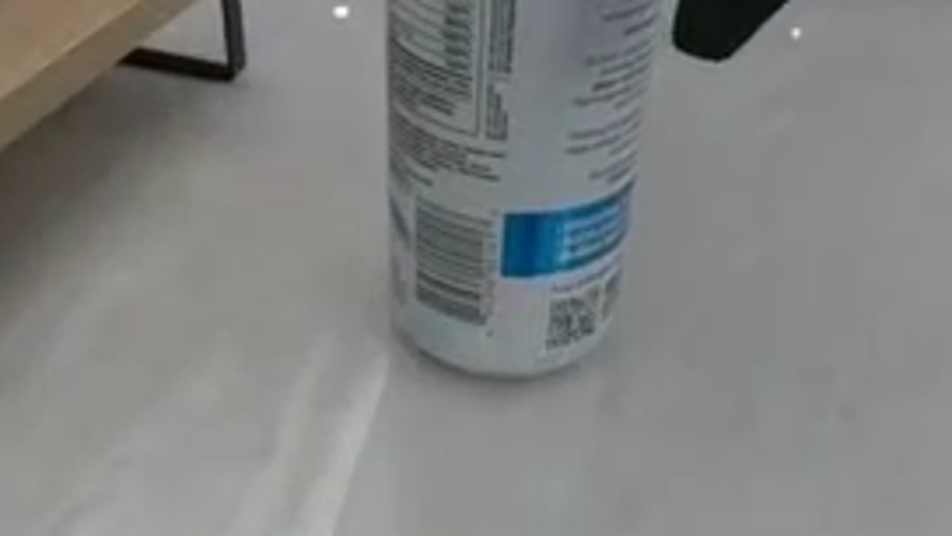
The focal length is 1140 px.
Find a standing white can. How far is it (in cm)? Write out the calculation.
Position in the image: (502, 47)
Edges: (386, 63), (652, 63)
Size in pixels = 652 - 386 = 266 px
True size ≈ 5.2 cm
Depth = focal length · true size / size in pixels = 1140 · 5.2 / 266 = 22.3 cm
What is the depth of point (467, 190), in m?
0.230
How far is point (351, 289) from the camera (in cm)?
29.6
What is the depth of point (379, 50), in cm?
40.7
